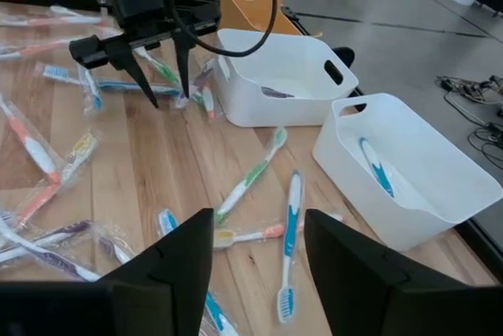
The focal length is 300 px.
Report fingertip-to-blue toothbrush @ (x=379, y=168) range. Give it in centimeters. Answer in JSON. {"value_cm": 38.1}
